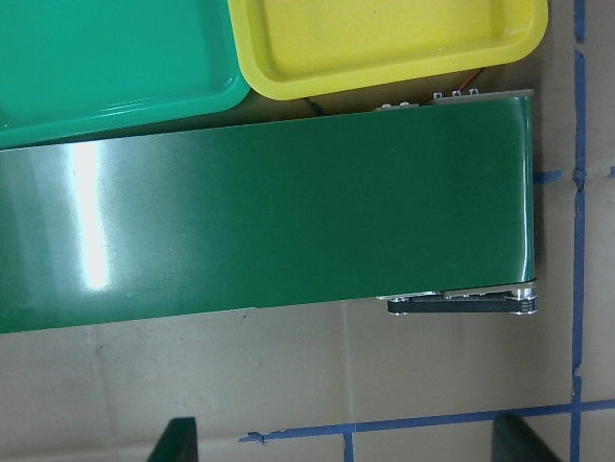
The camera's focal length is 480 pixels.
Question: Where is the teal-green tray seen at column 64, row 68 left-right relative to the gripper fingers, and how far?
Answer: 229 mm to the left.

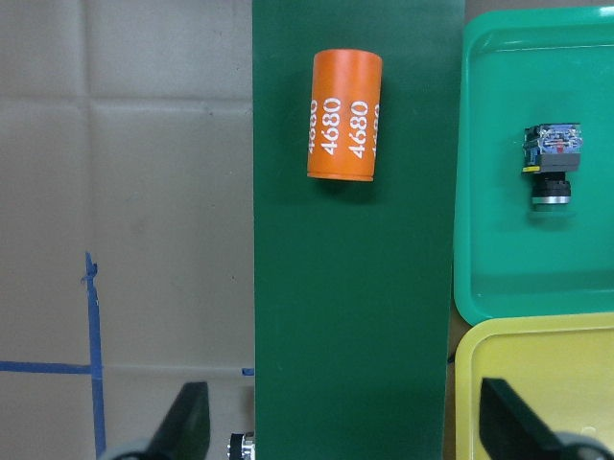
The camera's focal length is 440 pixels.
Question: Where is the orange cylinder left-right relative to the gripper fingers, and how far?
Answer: 10 mm to the right.

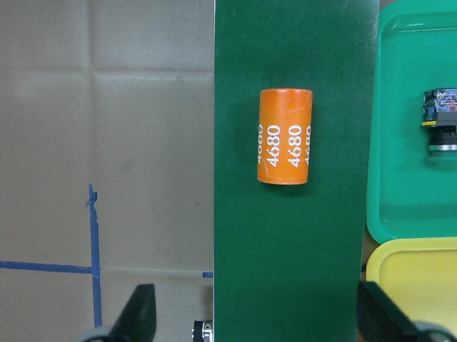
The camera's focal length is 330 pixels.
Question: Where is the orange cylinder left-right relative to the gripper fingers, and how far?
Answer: 35 mm to the right.

